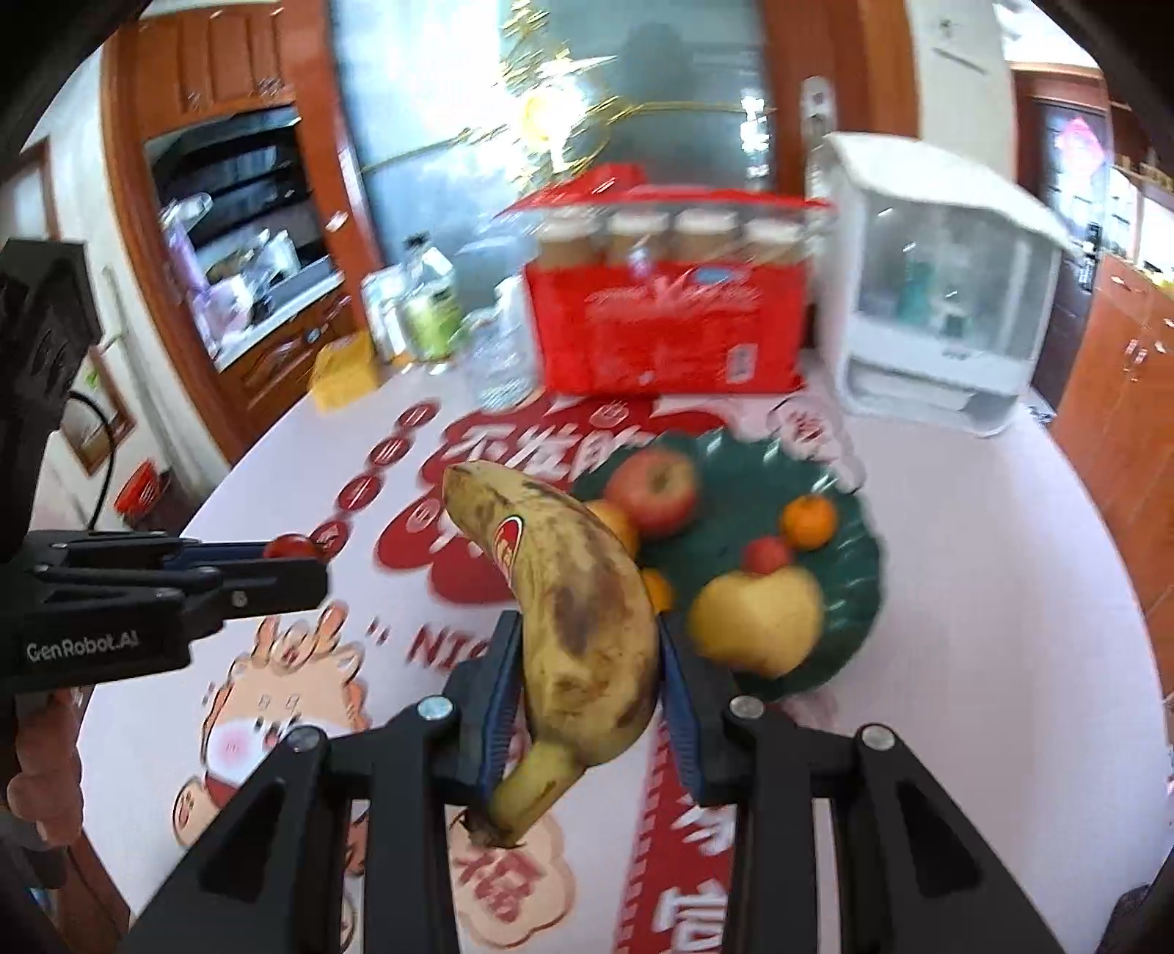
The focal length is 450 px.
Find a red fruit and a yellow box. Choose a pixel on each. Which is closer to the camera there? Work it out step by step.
Red fruit: at (654, 485), depth ≈ 29.7 cm
Yellow box: at (344, 376), depth ≈ 55.5 cm
Depths: 29.7 < 55.5
Answer: red fruit
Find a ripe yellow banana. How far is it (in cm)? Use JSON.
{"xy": [588, 637], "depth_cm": 9.0}
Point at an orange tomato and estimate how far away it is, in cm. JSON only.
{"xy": [808, 521], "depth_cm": 28.7}
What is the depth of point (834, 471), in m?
0.36
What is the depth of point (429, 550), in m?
0.35
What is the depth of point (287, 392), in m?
1.27
